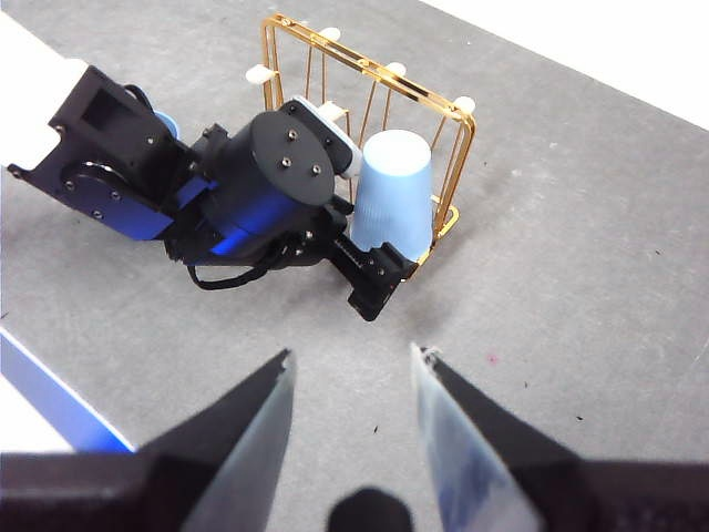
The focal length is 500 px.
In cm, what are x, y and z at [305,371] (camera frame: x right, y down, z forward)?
(-5.2, 9.7, 44.8)

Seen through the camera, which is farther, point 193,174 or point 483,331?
point 483,331

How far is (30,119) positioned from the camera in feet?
0.801

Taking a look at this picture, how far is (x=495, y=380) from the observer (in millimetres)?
463

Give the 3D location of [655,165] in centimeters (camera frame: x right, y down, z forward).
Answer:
(38.4, -13.0, 66.0)

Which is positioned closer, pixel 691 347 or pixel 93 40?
pixel 691 347

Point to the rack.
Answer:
(459, 144)

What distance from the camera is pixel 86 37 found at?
2.235 ft

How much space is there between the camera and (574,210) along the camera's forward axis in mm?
599

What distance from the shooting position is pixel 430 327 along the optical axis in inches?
19.20

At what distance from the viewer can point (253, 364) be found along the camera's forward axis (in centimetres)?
44.7

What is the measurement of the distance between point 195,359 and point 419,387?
0.362 meters

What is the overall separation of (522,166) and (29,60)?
534 mm

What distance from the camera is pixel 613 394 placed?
46.9cm

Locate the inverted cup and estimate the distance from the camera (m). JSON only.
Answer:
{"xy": [393, 190], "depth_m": 0.388}

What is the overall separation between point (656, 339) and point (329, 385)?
333 mm

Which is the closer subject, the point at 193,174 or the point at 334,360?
the point at 193,174

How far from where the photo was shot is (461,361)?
47.1 cm

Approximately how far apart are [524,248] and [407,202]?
215 millimetres
